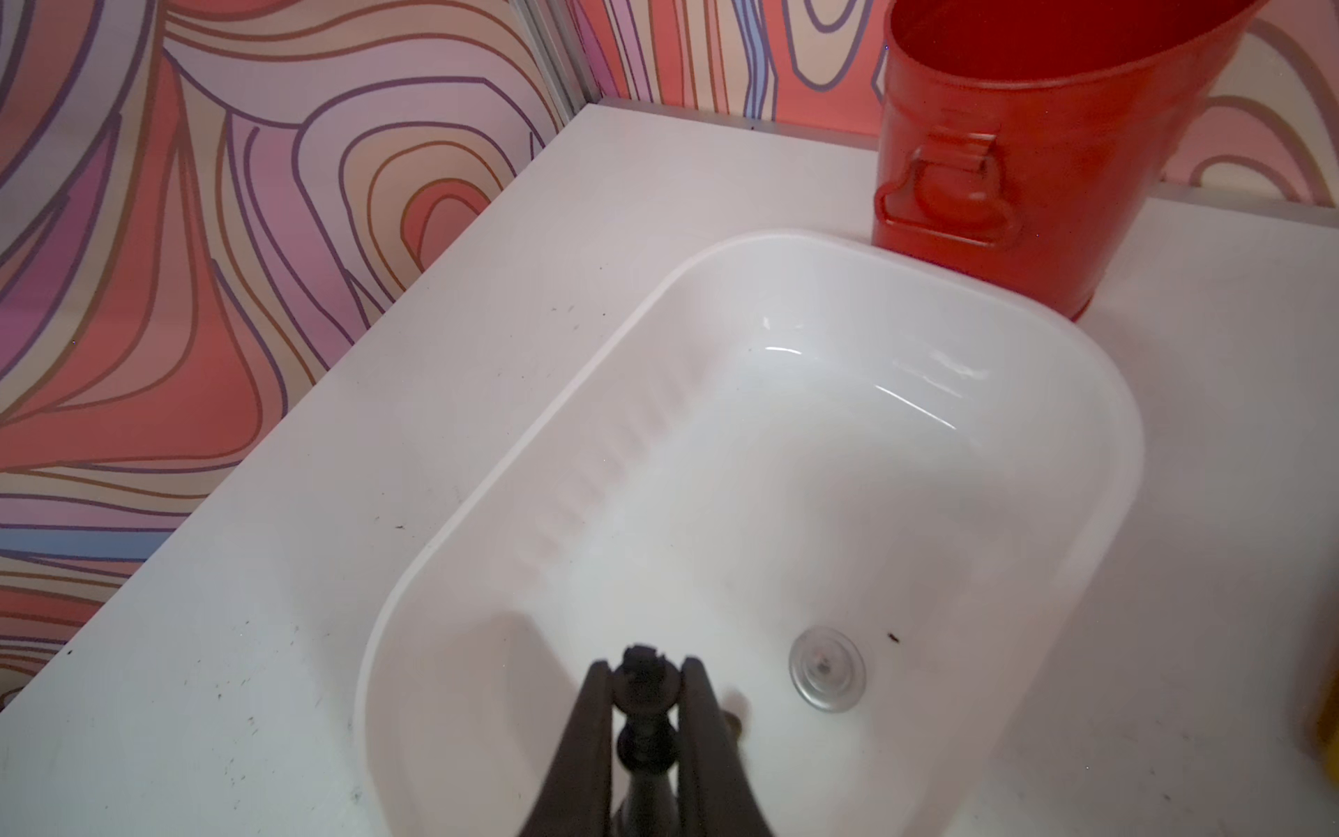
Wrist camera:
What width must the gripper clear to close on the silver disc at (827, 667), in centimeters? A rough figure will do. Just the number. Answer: 3
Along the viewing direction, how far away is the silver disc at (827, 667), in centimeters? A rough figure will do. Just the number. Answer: 17
